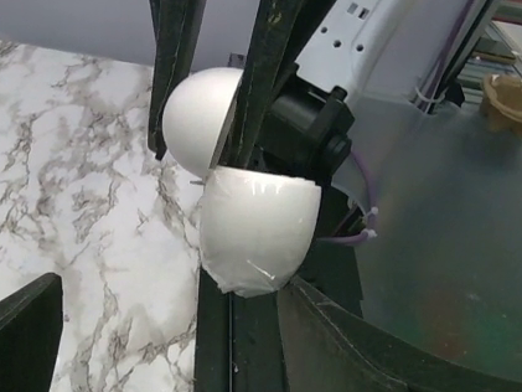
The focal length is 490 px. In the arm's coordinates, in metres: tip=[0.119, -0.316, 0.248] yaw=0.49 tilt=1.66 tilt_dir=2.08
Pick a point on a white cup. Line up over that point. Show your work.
White cup: pixel (257, 215)
Where the gripper would land: (169, 287)
Offset right in the image ≈ 0.011 m
Offset up in the image ≈ -0.026 m (as if seen from straight overhead; perspective puts the point's pixel above the landing spot)
Image right, in the arm's axes = (cos(yaw), sin(yaw)) = (cos(0.49), sin(0.49)) = (0.882, 0.471)
Image up, in the arm's axes = (-sin(yaw), cos(yaw)) = (-0.471, 0.882)
Move = offset right · image right + offset up · image up = 0.011 · (0.882, 0.471) + (-0.026) · (-0.471, 0.882) = (0.022, -0.018) m
New position = tip + move = (0.119, -0.316) + (0.022, -0.018) = (0.141, -0.334) m
Distance to move = √(0.022² + (-0.018)²) = 0.028 m
Lined up to begin with (within 0.02 m)? 0.028 ≥ 0.02, so no
